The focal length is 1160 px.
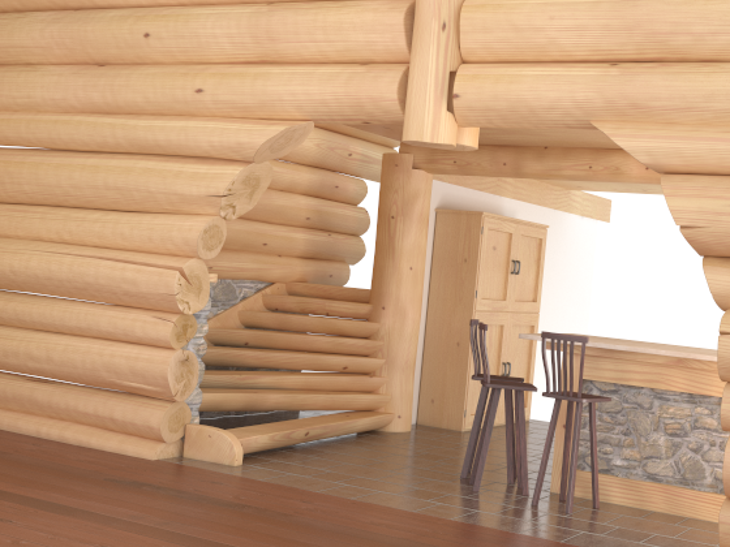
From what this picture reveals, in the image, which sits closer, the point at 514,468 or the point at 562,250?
the point at 514,468

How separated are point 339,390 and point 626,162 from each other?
3.66m

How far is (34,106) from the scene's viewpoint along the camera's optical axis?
1031cm

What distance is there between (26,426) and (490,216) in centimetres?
538

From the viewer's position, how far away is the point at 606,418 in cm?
916

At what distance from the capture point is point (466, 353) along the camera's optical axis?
12562 millimetres

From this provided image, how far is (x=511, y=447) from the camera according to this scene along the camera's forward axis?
9572mm

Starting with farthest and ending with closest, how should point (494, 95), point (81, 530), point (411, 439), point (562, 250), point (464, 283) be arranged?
point (562, 250), point (464, 283), point (411, 439), point (494, 95), point (81, 530)

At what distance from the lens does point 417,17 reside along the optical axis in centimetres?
817

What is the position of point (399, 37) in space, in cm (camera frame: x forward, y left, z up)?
(835, -25, 171)

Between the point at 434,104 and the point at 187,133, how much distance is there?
7.50ft

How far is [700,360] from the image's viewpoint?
8.67 metres

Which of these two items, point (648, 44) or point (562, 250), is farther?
point (562, 250)

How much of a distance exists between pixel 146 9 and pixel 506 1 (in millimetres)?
3319

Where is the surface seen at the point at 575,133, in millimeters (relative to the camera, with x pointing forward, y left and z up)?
(10153, -1869, 1244)

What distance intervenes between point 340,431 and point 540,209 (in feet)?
18.0

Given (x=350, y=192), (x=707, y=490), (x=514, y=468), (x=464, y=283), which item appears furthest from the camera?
(x=350, y=192)

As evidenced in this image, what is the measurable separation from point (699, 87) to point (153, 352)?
4.77m

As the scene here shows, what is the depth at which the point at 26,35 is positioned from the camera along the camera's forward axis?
1030 centimetres

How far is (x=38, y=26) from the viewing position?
10.2 meters

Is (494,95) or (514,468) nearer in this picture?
(494,95)

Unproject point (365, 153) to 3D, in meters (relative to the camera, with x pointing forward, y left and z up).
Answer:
(13.60, -0.01, 1.42)

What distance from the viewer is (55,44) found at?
10.2 metres
